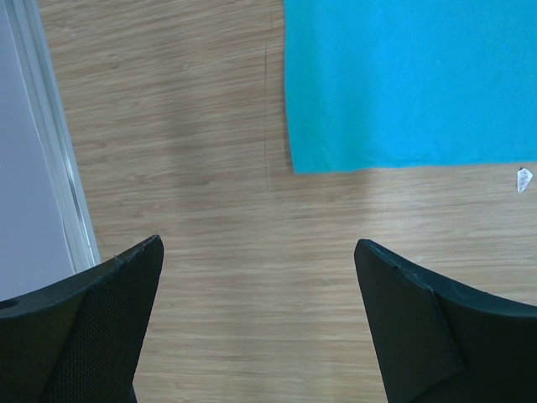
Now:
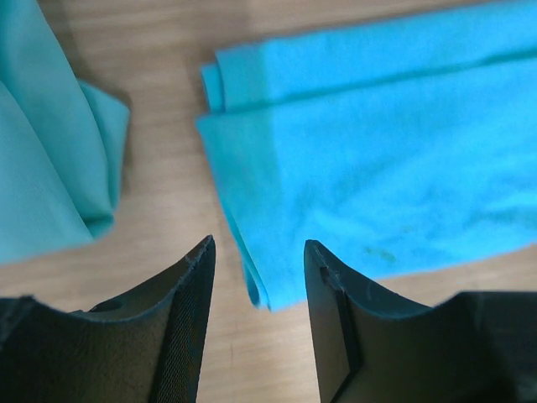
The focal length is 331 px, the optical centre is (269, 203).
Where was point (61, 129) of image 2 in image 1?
out of view
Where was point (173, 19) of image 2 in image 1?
out of view
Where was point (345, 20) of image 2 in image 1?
out of view
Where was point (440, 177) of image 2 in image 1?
out of view
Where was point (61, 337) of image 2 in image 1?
on the gripper
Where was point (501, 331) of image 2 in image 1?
on the gripper
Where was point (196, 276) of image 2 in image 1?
on the gripper
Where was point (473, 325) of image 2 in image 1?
on the gripper
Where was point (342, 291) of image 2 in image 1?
on the gripper
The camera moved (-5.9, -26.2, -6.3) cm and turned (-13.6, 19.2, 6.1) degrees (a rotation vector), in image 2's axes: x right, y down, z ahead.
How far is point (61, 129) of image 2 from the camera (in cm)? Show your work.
In image 1: out of view, so can't triangulate
Depth ~ 14.0 cm
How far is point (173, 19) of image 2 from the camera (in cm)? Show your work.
In image 1: out of view, so can't triangulate
Depth ~ 15.0 cm
